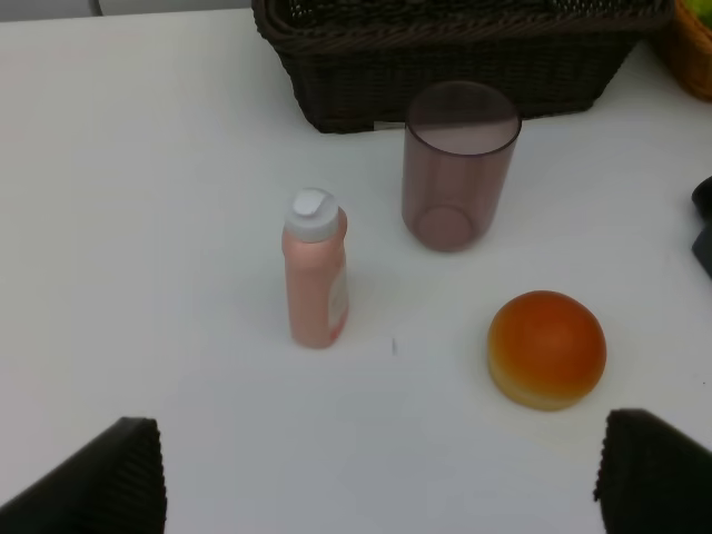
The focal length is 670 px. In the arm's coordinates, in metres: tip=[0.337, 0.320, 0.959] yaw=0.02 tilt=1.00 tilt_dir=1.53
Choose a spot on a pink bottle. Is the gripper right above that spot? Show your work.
Pink bottle: pixel (315, 273)
Going straight down, the gripper lands: below the picture
Offset right in the picture ≈ -0.011 m
Offset up in the picture ≈ 0.153 m
Picture right, in the arm's axes = (cos(yaw), sin(yaw)) = (cos(0.02), sin(0.02)) = (1.000, 0.020)
Picture up, in the arm's axes = (-sin(yaw), cos(yaw)) = (-0.020, 1.000)
Move = offset right × picture right + offset up × picture up = -0.011 × (1.000, 0.020) + 0.153 × (-0.020, 1.000) = (-0.014, 0.153) m
New position = tip + move = (0.337, 0.320) + (-0.014, 0.153) = (0.323, 0.473) m
Distance to move = √((-0.014)² + 0.153²) = 0.154 m
Lined up (within 0.02 m)? 0.154 ≥ 0.02, so no
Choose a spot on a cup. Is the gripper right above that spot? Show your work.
Cup: pixel (460, 166)
Going straight down, the gripper lands: below the picture
Offset right in the picture ≈ 0.068 m
Offset up in the picture ≈ 0.221 m
Picture right, in the arm's axes = (cos(yaw), sin(yaw)) = (cos(0.02), sin(0.02)) = (1.000, 0.020)
Picture up, in the arm's axes = (-sin(yaw), cos(yaw)) = (-0.020, 1.000)
Move = offset right × picture right + offset up × picture up = 0.068 × (1.000, 0.020) + 0.221 × (-0.020, 1.000) = (0.064, 0.222) m
New position = tip + move = (0.337, 0.320) + (0.064, 0.222) = (0.401, 0.542) m
Distance to move = √(0.064² + 0.222²) = 0.231 m
Lined up (within 0.02 m)? 0.231 ≥ 0.02, so no
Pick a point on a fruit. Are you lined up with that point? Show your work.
Fruit: pixel (547, 349)
Going straight down, the gripper lands: below the picture
Offset right in the picture ≈ 0.117 m
Offset up in the picture ≈ 0.127 m
Picture right, in the arm's axes = (cos(yaw), sin(yaw)) = (cos(0.02), sin(0.02)) = (1.000, 0.020)
Picture up, in the arm's axes = (-sin(yaw), cos(yaw)) = (-0.020, 1.000)
Move = offset right × picture right + offset up × picture up = 0.117 × (1.000, 0.020) + 0.127 × (-0.020, 1.000) = (0.114, 0.129) m
New position = tip + move = (0.337, 0.320) + (0.114, 0.129) = (0.451, 0.449) m
Distance to move = √(0.114² + 0.129²) = 0.172 m
Lined up (within 0.02 m)? 0.172 ≥ 0.02, so no
